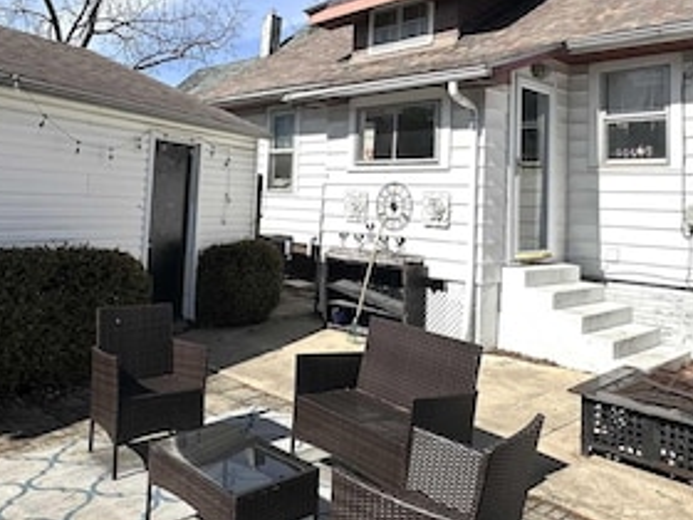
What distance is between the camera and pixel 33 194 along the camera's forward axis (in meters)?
7.09

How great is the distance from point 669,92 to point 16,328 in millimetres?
7664

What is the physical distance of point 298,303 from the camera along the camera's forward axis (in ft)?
36.8

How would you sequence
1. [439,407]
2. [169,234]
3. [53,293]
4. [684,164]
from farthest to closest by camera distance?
[169,234]
[684,164]
[53,293]
[439,407]

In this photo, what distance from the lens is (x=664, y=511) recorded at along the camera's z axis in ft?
14.1

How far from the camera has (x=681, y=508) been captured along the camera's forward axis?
14.2 feet

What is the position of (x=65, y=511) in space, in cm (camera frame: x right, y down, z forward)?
(-164, 142, 412)

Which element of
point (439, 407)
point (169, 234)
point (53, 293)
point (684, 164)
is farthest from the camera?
point (169, 234)

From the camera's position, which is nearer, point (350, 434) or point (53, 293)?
point (350, 434)

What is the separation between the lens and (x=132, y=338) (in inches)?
205

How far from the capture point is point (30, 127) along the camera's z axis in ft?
22.9

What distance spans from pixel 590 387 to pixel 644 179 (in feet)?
13.3

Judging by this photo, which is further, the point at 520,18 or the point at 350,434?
the point at 520,18

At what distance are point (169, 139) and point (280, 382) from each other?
391 centimetres

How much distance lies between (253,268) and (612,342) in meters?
4.84

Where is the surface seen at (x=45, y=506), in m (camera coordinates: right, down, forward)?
(-1.79, 1.41, 4.18)

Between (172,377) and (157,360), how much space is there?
0.20m

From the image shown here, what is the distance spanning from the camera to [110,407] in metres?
4.54

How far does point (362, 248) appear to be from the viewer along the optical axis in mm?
9392

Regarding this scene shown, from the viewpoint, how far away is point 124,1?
19.9 m

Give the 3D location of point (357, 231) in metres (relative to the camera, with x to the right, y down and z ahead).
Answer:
(0.18, -0.49, 9.52)

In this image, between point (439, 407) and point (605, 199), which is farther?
point (605, 199)

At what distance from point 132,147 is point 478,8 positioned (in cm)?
582
